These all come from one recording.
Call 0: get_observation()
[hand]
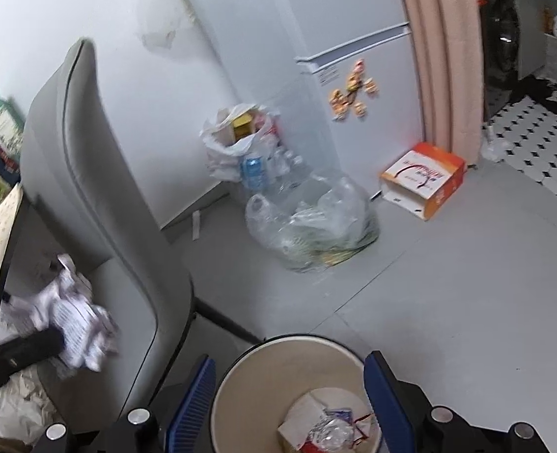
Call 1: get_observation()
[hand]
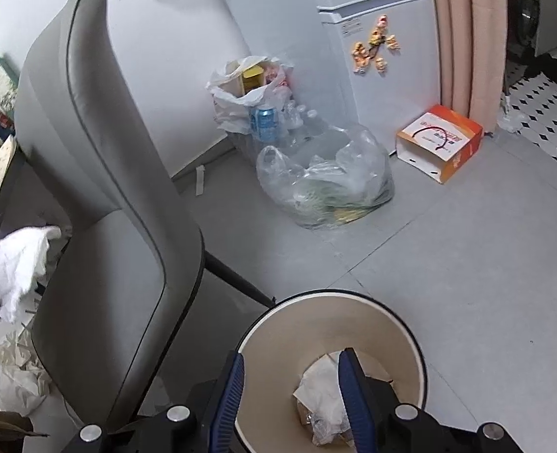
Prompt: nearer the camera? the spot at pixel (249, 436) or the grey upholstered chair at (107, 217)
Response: spot at pixel (249, 436)

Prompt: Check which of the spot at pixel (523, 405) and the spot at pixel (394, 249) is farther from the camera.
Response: spot at pixel (394, 249)

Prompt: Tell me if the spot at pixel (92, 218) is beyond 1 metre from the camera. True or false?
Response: false

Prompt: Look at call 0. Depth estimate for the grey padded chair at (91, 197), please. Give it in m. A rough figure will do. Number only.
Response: 0.34

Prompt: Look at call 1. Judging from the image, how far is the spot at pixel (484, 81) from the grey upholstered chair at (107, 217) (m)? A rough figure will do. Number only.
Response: 1.16

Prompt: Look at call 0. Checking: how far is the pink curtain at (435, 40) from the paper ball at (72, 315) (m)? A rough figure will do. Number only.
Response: 1.06

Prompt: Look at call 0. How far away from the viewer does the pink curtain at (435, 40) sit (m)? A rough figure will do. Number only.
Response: 0.72

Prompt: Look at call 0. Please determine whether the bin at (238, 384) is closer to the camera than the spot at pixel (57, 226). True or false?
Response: true

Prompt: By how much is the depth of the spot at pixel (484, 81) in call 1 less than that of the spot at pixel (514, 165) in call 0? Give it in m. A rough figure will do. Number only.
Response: 0.22

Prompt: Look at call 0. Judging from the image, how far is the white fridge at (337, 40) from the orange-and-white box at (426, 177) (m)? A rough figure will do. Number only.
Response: 0.53

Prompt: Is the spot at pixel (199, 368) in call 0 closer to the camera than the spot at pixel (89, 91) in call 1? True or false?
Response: true

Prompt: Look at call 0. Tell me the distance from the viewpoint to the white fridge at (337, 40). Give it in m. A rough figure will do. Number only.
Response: 0.68

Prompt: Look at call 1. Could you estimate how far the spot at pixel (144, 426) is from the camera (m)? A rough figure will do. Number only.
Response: 0.06

